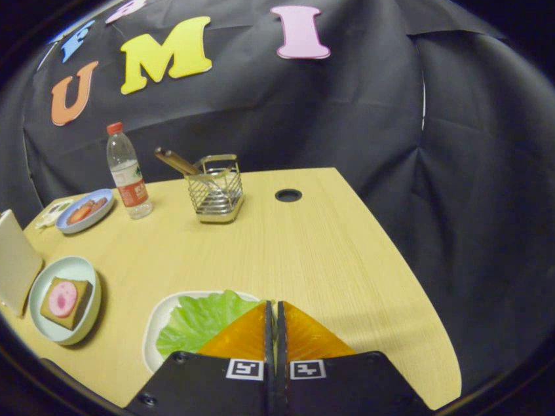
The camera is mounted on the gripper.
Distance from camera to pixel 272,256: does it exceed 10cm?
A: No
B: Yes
B
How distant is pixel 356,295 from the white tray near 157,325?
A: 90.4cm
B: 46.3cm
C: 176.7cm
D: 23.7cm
D
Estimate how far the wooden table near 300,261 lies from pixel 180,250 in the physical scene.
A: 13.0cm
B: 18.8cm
B
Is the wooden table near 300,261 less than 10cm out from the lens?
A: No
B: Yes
A
